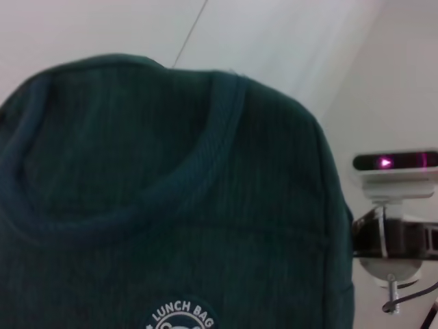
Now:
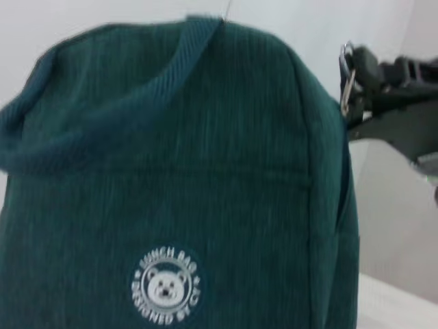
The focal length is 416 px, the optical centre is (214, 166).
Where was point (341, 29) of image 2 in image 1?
[290, 60]
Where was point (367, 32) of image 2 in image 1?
[313, 66]
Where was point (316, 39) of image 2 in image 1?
[267, 65]
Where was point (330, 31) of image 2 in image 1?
[281, 61]
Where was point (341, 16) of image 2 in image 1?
[293, 49]
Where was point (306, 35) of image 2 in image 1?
[259, 60]
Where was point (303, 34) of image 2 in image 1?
[256, 59]
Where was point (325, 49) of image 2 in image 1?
[273, 76]
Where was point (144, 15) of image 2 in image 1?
[113, 18]
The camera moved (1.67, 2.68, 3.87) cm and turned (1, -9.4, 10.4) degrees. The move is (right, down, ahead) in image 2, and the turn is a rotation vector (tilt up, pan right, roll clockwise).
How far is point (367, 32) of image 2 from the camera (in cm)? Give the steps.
Match in image 1: (313, 66)
Lens distortion: small
Without the rotation = (313, 66) rotated by (-1, 9.4, -10.4) degrees = (367, 45)
Shift in y = 45 - 32 = 13 px
Pixels from centre = 45 - 166 = -121 px
Depth = (focal length · move down - pixels from centre · move ahead) / shift = (416 · 2.68 - (-121) · 3.87) / 13 = (1114.88 - (-468.27)) / 13 = 1583.15 / 13 = 121.8 cm
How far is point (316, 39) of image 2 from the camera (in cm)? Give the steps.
Match in image 1: (267, 65)
Lens distortion: small
Without the rotation = (267, 65) rotated by (-1, 9.4, -10.4) degrees = (318, 55)
Shift in y = 55 - 39 = 16 px
Pixels from centre = 55 - 166 = -111 px
Depth = (focal length · move down - pixels from centre · move ahead) / shift = (416 · 2.68 - (-111) · 3.87) / 16 = (1114.88 - (-429.57)) / 16 = 1544.45 / 16 = 96.5 cm
